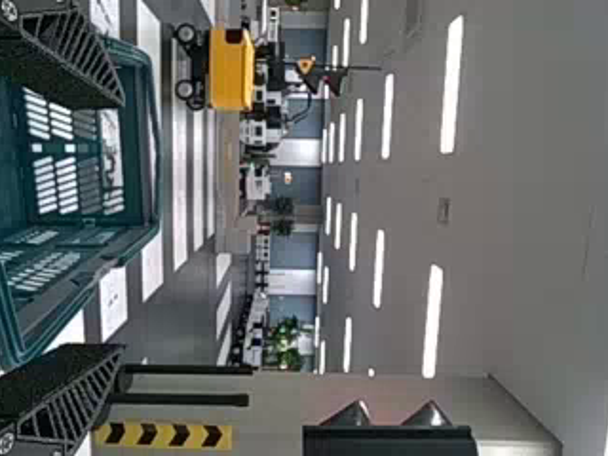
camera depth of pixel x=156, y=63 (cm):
330
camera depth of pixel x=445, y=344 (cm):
408
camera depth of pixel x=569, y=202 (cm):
244
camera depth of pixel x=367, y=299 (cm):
740
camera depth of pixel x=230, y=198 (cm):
726
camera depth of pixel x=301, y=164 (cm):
1311
